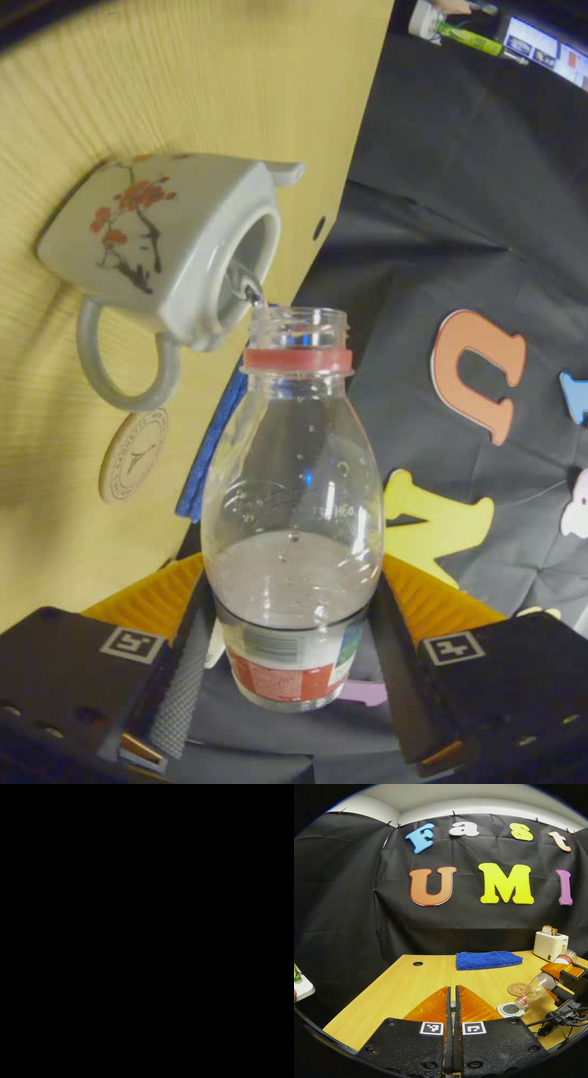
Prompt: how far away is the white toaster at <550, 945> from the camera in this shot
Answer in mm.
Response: The depth is 487 mm.

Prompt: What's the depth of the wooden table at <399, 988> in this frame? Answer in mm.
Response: 399 mm.

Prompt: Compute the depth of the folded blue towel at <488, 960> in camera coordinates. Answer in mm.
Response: I'd estimate 571 mm.

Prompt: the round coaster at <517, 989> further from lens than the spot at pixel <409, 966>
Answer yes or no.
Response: no

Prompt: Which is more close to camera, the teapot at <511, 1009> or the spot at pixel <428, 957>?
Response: The teapot at <511, 1009>, by the look of it.

